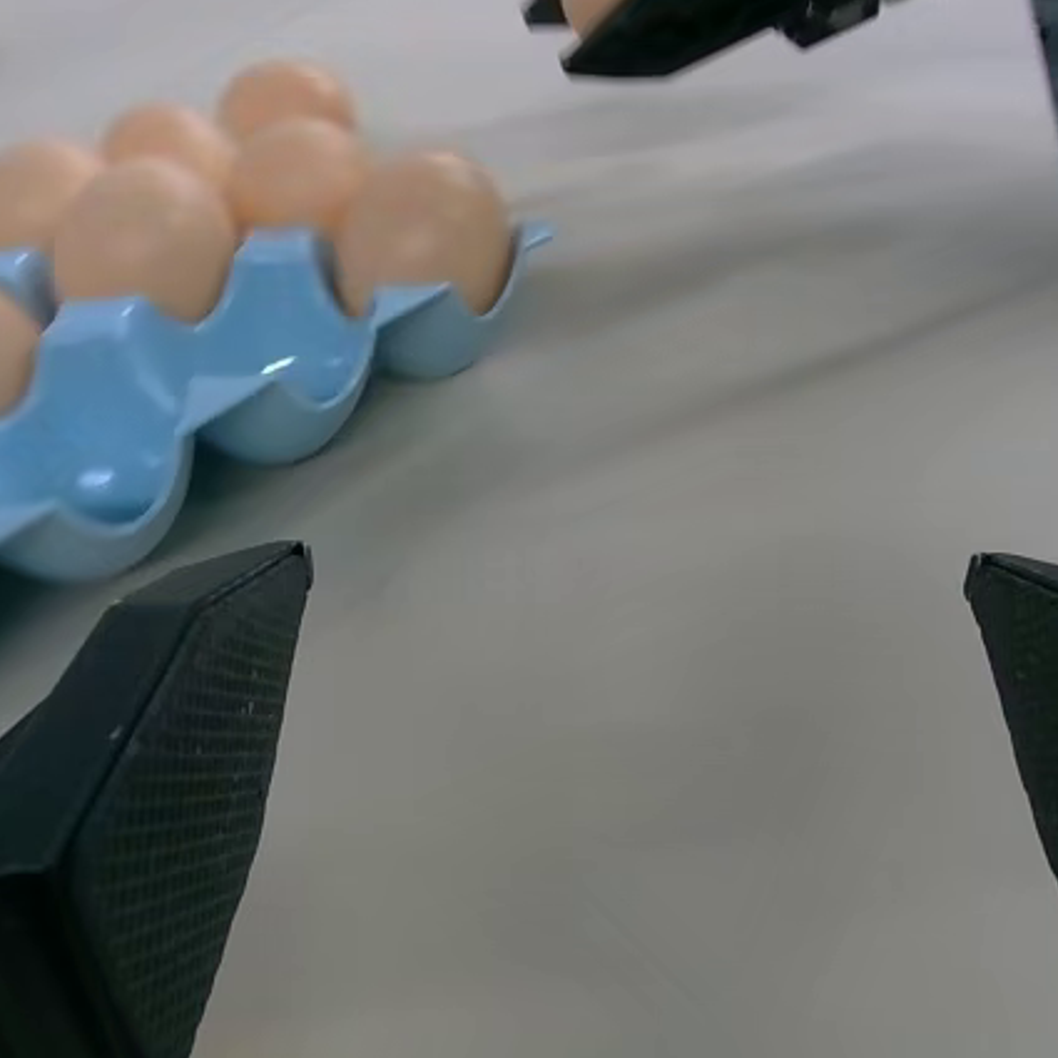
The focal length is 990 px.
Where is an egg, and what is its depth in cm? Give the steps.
Location: (150, 230)
Endpoints: (65, 219), (233, 253)
Size in pixels = √((233 - 65)² + (253 - 219)²) = 171 px
Actual size ≈ 3.7 cm
Distance from the camera = focal length × actual size / size in pixels = 990 × 3.7 / 171 = 21.4 cm
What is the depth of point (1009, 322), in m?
0.26
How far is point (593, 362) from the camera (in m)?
0.26
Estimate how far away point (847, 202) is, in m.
0.33
